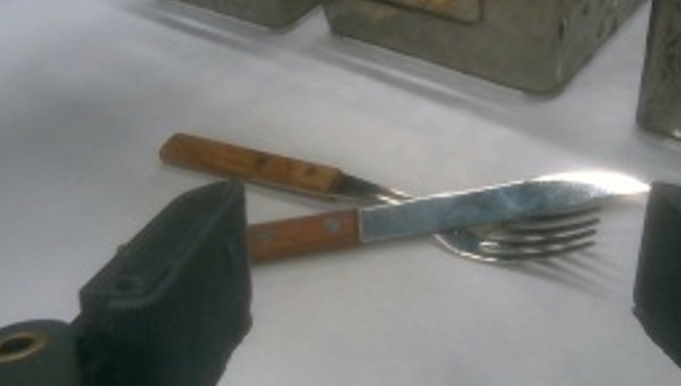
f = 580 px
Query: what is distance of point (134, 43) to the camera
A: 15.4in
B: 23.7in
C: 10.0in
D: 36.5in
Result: A
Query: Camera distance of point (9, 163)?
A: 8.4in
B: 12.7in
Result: B
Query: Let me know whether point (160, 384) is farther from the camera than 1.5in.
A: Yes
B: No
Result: A
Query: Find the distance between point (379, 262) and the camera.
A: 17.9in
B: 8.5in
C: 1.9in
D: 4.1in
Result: B
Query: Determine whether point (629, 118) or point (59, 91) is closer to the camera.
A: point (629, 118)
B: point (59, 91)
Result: A
